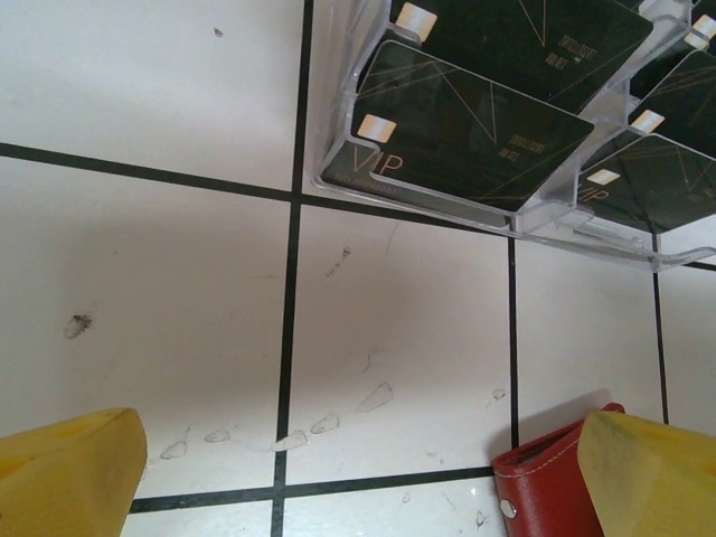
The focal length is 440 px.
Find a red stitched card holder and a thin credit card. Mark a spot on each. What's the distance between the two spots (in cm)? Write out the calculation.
Red stitched card holder: at (545, 502), depth ~ 16.6 cm
Thin credit card: at (468, 139), depth ~ 15.4 cm
Gap across the image ~ 13.7 cm
Depth gap = 16.6 - 15.4 = 1.2 cm
Straight-line distance = sqrt(gap across the image**2 + depth gap**2) = sqrt(13.7**2 + 1.2**2) = 13.8 cm
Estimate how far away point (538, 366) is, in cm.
19.5
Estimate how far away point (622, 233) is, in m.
0.23
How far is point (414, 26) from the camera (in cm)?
13.2
